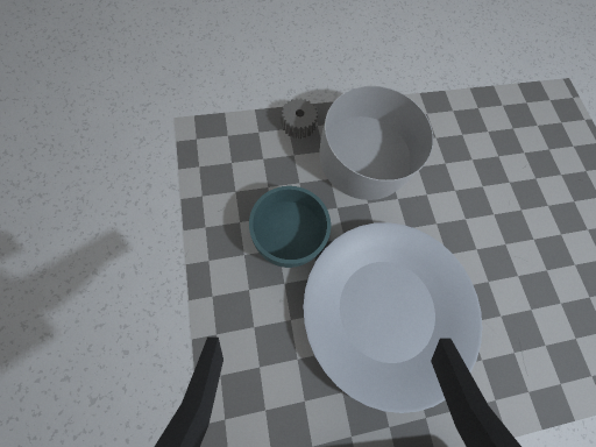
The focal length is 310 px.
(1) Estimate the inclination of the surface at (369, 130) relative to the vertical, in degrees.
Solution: about 90°
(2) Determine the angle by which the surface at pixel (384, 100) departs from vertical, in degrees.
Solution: about 1°
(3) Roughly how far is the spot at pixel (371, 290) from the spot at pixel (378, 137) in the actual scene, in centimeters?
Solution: about 18.1 cm
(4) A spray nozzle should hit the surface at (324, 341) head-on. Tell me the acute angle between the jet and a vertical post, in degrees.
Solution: about 27°
